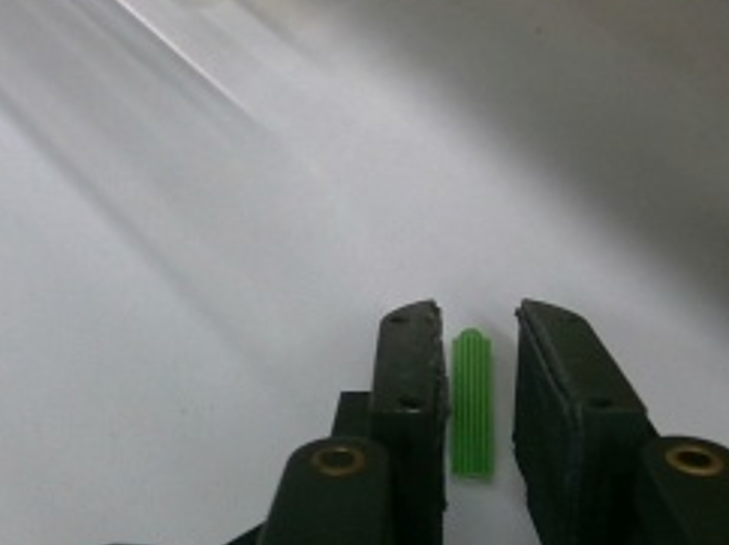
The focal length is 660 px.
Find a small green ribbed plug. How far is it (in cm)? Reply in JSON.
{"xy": [477, 404], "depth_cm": 10.8}
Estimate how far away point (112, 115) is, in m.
0.136
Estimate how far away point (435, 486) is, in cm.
7.5
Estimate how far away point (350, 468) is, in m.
0.069
